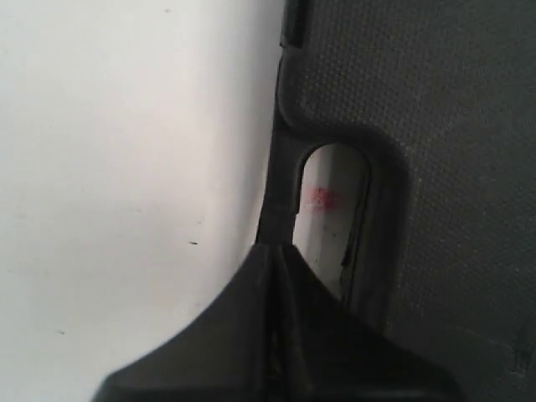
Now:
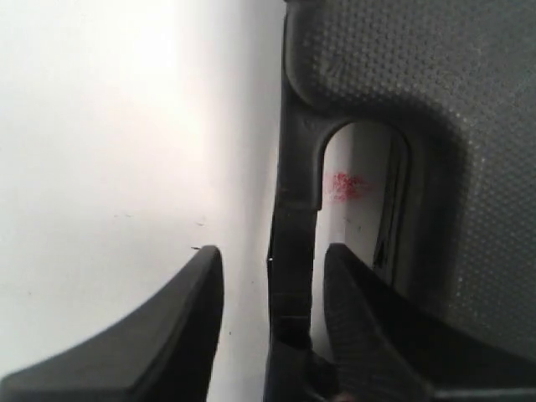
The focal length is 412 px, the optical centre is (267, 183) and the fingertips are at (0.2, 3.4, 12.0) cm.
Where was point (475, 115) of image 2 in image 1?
[414, 145]
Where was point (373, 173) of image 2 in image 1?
[346, 189]
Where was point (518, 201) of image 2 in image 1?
[446, 214]
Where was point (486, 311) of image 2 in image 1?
[420, 301]
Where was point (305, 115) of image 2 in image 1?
[290, 136]
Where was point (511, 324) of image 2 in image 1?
[438, 313]
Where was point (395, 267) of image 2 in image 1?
[355, 265]
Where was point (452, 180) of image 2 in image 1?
[397, 195]
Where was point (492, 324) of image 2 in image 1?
[424, 313]
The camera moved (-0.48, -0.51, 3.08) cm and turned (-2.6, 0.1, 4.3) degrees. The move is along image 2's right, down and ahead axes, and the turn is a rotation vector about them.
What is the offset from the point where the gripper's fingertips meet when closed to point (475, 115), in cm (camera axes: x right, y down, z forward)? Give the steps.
Match in image 1: (414, 145)
Lens distortion: small
With the camera's turn undone = (414, 145) rotated by (2.6, -0.1, -4.3) degrees = (410, 115)
Shift in x = 410 - 475 = -65 px
Pixels from centre = 410 - 267 = 143 px
Depth = (focal length × move right - pixels from centre × move ahead) / shift = (412 × (-0.48) - 143 × 3.08) / (-65) = (-197.76 - 440.44) / (-65) = -638.2 / (-65) = 9.8 cm
Right of the camera = (x - centre x) × depth / focal length = (475 - 267) × 9.8 / 412 = 4.9 cm
Down from the camera = (y - centre y) × depth / focal length = (115 - 183) × 9.8 / 412 = -1.6 cm
From the fingertips = (right, down, depth) - fingertips = (4.9, -1.6, 9.8) - (0.2, 3.4, 12.0) = (4.7, -5.0, -2.2) cm
Between the fingers? no
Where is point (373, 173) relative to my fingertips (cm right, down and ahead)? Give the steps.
Match in image 1: (346, 189)
Lens distortion: small
With the camera's turn undone = (346, 189) rotated by (2.6, -0.1, -4.3) degrees = (345, 164)
Shift in x = 345 - 373 = -28 px
Pixels from centre = 345 - 267 = 78 px
Depth = (focal length × move right - pixels from centre × move ahead) / shift = (412 × (-0.48) - 78 × 3.08) / (-28) = (-197.76 - 240.24) / (-28) = -438 / (-28) = 15.6 cm
Right of the camera = (x - centre x) × depth / focal length = (373 - 267) × 15.6 / 412 = 4.0 cm
Down from the camera = (y - centre y) × depth / focal length = (173 - 183) × 15.6 / 412 = -0.4 cm
From the fingertips = (right, down, depth) - fingertips = (4.0, -0.4, 15.6) - (0.2, 3.4, 12.0) = (3.8, -3.8, 3.6) cm
Between the fingers? no
